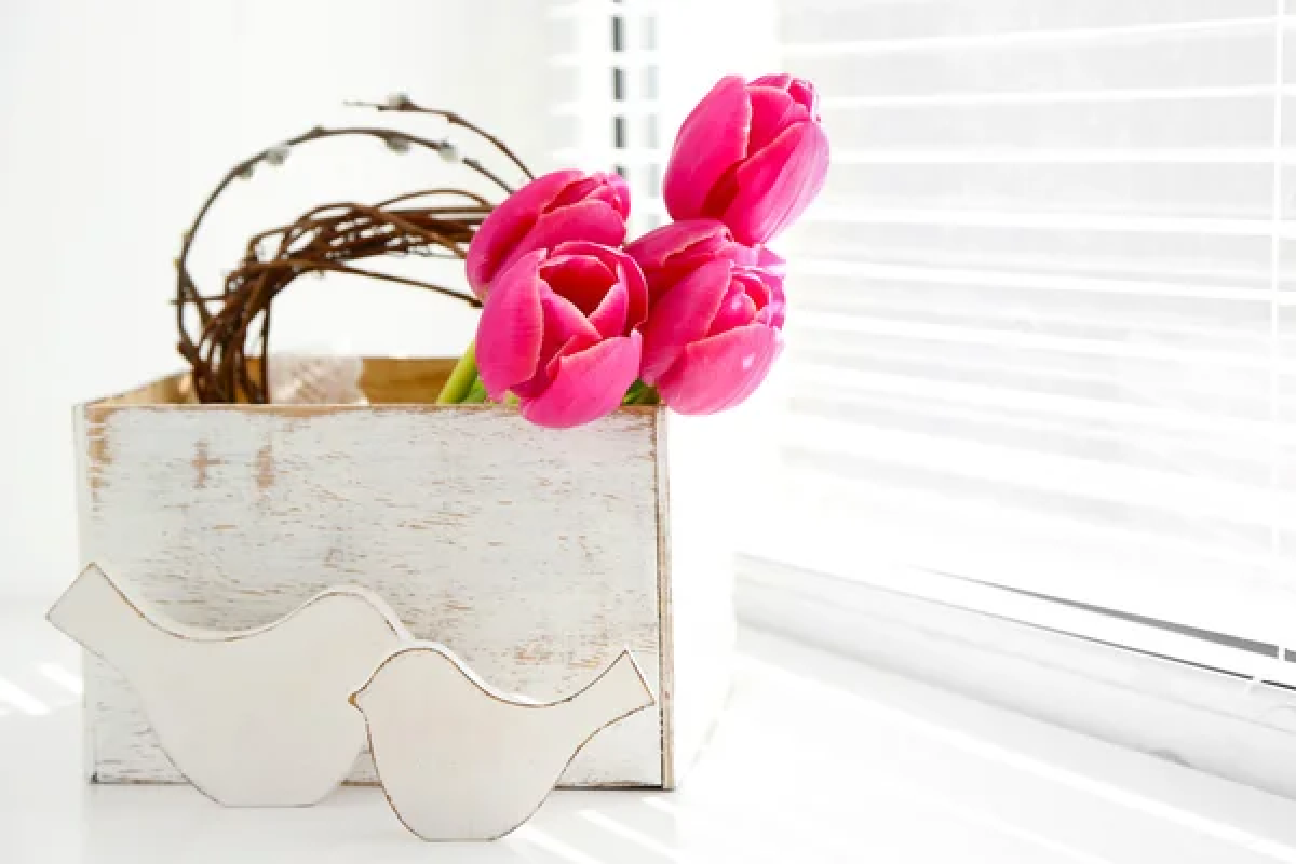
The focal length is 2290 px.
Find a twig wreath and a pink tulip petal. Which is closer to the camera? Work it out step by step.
Twig wreath: at (322, 251), depth ≈ 80.0 cm
Pink tulip petal: at (510, 329), depth ≈ 67.6 cm
Comparison: 67.6 < 80.0
Closer: pink tulip petal
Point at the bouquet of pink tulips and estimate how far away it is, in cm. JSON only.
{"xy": [651, 284], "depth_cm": 71.2}
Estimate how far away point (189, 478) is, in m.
0.751
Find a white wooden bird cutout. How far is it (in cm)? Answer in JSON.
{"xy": [243, 685], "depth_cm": 73.9}
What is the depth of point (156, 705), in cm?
74.6
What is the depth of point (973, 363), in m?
0.876
